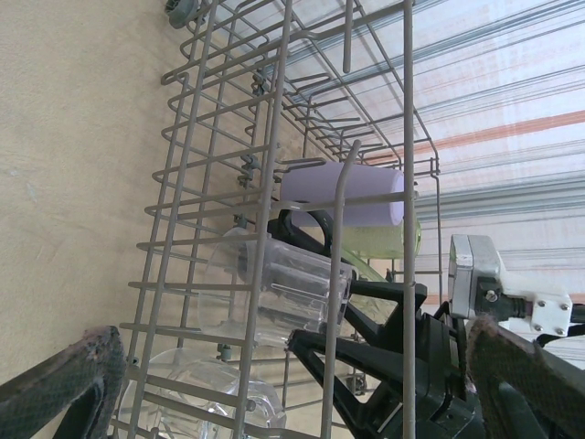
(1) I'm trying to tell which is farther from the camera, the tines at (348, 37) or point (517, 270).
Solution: Point (517, 270)
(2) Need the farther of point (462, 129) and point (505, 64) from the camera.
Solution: Point (462, 129)
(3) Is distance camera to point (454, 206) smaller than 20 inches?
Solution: No
